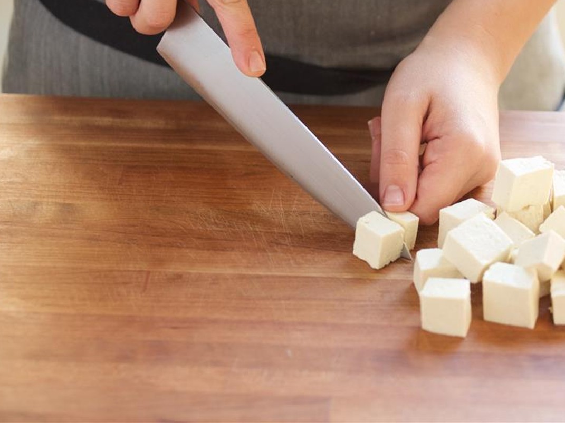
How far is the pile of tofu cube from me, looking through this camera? About 563 mm
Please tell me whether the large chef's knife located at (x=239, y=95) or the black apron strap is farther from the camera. The black apron strap
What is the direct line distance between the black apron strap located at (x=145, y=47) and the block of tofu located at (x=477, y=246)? About 259 mm
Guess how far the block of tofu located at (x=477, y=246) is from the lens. About 576 mm
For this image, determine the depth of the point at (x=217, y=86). About 623 mm
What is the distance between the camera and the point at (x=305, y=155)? About 624 mm
